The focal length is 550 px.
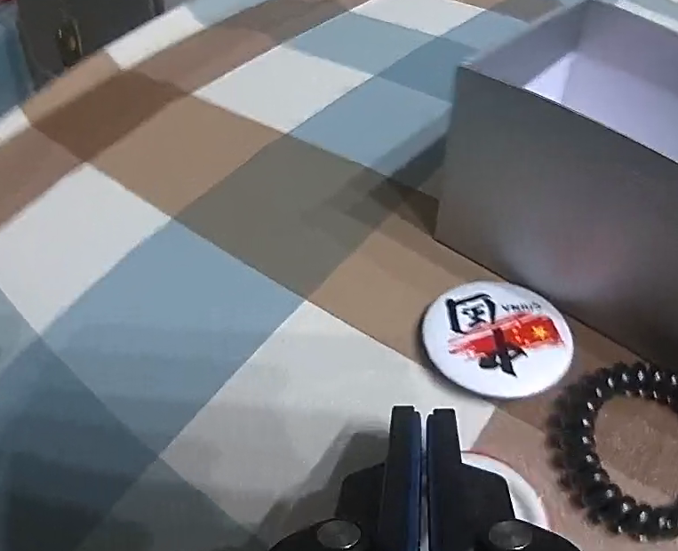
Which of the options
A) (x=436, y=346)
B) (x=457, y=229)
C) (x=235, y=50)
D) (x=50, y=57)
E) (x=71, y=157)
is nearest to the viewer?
(x=436, y=346)

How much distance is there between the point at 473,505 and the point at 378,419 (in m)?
0.054

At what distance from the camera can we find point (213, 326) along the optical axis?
6.25 inches

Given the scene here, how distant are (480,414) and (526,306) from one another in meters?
0.036

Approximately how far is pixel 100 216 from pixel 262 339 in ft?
0.291

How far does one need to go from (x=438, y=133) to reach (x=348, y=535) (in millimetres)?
178

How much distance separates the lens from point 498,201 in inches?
5.85

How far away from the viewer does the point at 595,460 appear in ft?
0.384

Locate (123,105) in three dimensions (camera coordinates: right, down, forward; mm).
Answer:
(-108, -82, 246)

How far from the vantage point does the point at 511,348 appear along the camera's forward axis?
140 mm

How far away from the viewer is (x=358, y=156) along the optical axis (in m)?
0.209

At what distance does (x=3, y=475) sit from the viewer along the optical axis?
127 mm

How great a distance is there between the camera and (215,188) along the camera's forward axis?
20.0 cm

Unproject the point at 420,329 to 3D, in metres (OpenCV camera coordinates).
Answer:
(0.023, 0.015, 0.155)

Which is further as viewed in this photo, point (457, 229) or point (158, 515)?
point (457, 229)

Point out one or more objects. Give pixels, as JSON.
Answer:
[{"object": "black coil hair tie", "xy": [643, 450]}]

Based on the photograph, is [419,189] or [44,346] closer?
[44,346]

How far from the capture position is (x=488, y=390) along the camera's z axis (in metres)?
0.132
